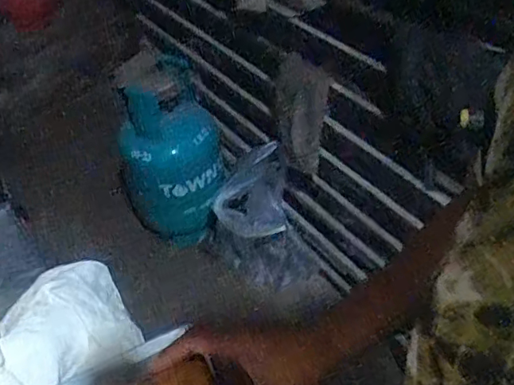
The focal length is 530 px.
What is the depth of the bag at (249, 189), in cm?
134.1
